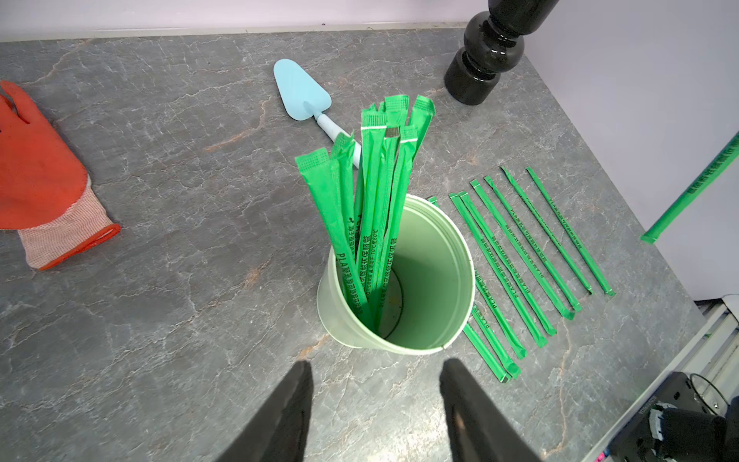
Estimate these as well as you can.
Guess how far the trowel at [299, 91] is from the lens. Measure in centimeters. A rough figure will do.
approximately 39 centimetres
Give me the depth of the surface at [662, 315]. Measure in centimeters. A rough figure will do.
approximately 44 centimetres
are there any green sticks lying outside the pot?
yes, several on the tabletop
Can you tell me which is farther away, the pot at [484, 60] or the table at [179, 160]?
the pot
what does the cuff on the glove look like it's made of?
knitted fabric
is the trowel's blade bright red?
no, it's pale blue
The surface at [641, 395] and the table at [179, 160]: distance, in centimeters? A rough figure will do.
approximately 70 centimetres
